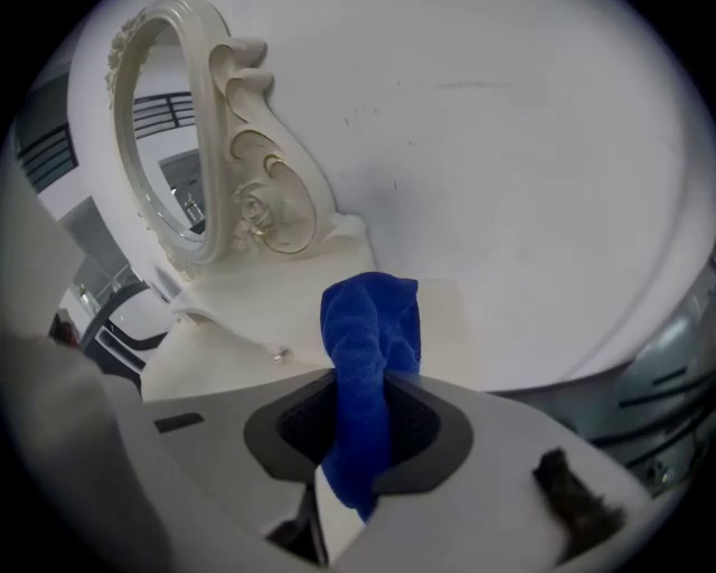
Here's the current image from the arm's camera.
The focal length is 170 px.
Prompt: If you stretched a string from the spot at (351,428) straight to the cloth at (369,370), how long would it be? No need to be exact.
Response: Estimated: 4cm.

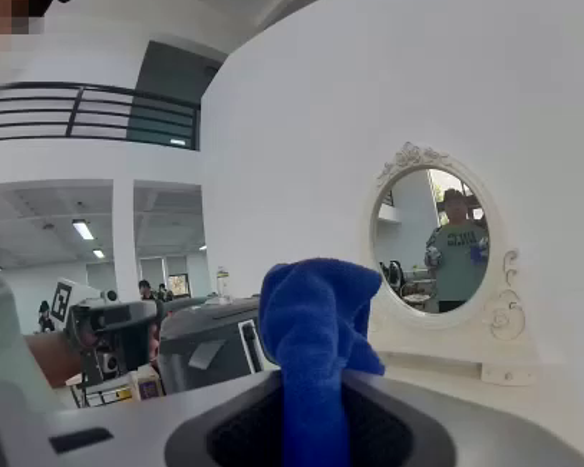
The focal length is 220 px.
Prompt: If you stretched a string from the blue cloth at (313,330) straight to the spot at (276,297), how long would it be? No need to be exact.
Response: Estimated: 3cm.

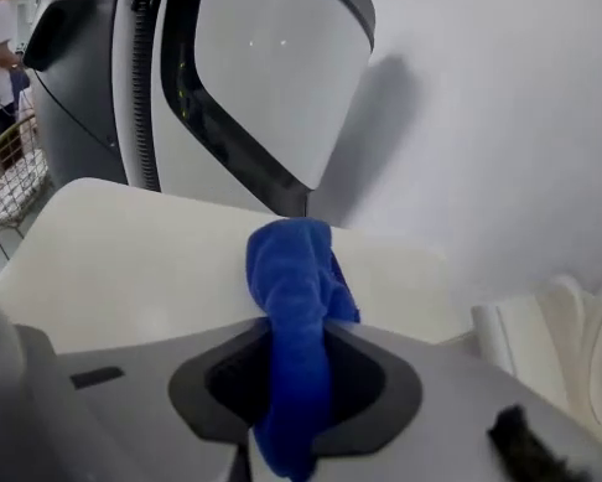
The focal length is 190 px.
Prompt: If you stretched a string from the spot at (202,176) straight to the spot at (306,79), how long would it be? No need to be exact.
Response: Estimated: 22cm.

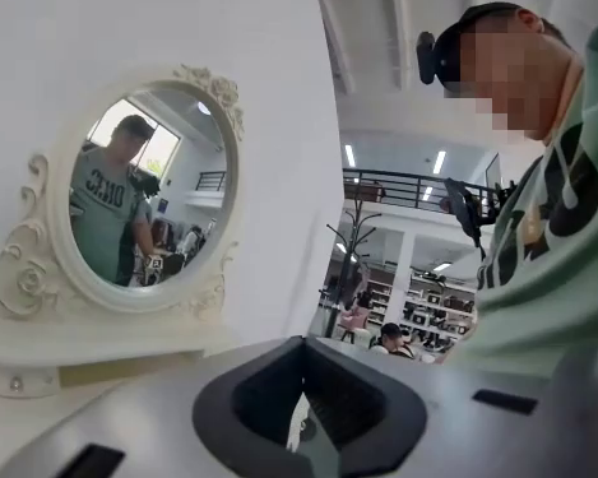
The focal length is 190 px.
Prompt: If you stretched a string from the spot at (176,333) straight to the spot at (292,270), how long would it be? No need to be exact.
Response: Estimated: 83cm.

